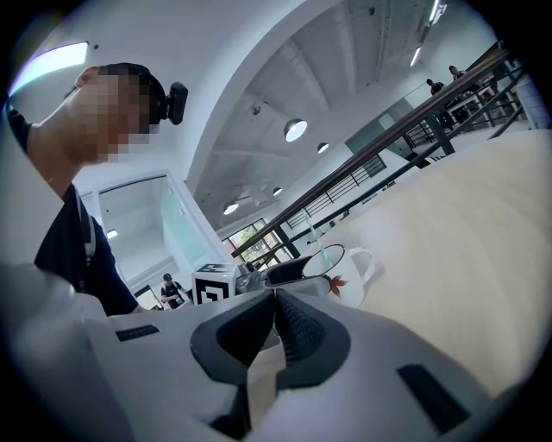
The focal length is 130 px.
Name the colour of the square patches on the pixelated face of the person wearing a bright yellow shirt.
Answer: The person with the pixelated face is wearing a dark shirt, not a bright yellow one, and the patches are skin-toned.
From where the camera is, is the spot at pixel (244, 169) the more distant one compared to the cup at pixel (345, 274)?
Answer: yep
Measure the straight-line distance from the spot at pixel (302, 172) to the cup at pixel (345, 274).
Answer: roughly 6.88m
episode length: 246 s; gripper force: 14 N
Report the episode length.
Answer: 246 s
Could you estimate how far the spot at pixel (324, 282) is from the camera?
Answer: roughly 0.15m
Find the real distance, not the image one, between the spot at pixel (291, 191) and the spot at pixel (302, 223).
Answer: roughly 1.85m
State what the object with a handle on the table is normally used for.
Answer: Holding drinks
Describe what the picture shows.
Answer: A tilted wide-angle view from a gripper shows its dark jaws in front of a table with a mug and a black-and-white patterned cube, with a person with a blurred face on the left and a bright room with railings and hanging lamps behind.
